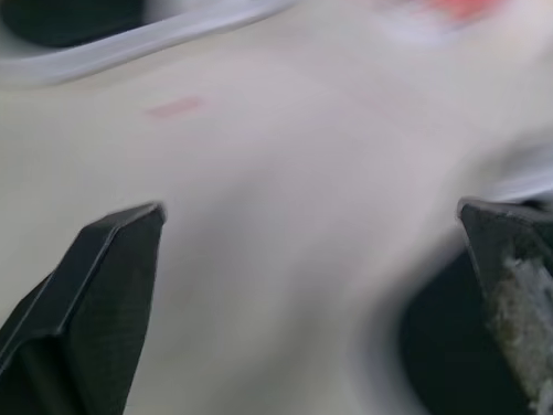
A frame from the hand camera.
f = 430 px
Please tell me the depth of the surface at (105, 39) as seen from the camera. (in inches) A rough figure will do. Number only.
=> 12
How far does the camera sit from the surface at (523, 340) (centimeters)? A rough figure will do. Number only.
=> 8
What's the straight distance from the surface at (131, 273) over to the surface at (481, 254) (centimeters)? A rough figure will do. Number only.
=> 7
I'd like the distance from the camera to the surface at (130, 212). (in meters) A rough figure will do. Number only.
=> 0.09
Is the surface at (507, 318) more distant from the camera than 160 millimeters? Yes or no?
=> No.
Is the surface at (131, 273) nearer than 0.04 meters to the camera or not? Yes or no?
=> No.
